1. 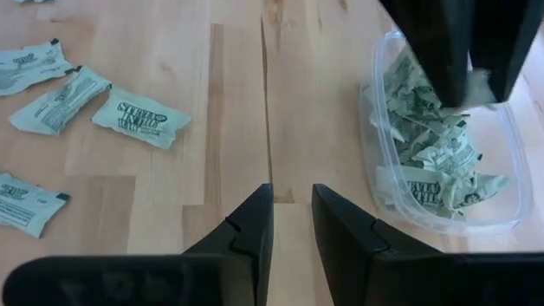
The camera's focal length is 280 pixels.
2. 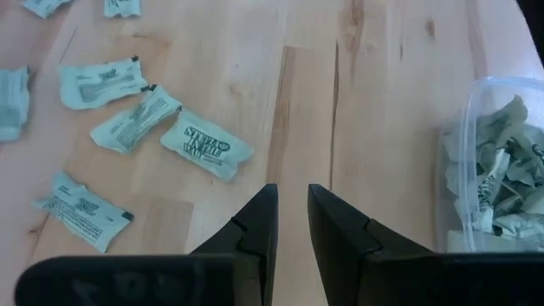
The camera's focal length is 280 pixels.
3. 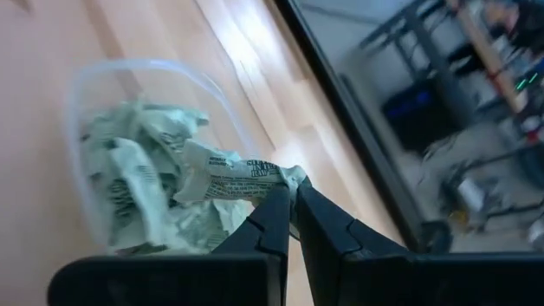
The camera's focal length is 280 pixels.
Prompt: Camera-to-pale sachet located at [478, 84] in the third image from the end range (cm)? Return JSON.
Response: {"value_cm": 13.8}

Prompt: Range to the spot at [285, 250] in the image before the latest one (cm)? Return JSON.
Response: {"value_cm": 17.8}

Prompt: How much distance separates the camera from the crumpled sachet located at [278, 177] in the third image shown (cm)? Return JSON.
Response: {"value_cm": 11.2}

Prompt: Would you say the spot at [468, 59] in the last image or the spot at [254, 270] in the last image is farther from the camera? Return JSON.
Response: {"value": "spot at [468, 59] in the last image"}

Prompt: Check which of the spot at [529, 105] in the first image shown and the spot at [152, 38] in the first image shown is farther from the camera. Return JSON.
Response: {"value": "spot at [529, 105] in the first image shown"}

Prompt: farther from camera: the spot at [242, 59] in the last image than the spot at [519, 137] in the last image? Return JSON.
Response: {"value": false}

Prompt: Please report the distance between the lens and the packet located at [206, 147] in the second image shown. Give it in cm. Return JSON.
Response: {"value_cm": 19.0}

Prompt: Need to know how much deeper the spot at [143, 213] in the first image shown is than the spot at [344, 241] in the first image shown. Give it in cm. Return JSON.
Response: {"value_cm": 9.7}

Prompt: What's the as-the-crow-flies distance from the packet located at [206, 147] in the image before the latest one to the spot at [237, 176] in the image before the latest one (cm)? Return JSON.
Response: {"value_cm": 2.9}

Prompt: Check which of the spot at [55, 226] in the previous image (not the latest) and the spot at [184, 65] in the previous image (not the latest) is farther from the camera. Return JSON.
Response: {"value": "spot at [184, 65] in the previous image (not the latest)"}

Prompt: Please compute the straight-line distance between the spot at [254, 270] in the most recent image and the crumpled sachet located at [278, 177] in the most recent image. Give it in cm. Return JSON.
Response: {"value_cm": 7.7}

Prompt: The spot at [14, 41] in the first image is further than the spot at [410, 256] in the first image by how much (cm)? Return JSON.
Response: {"value_cm": 14.2}

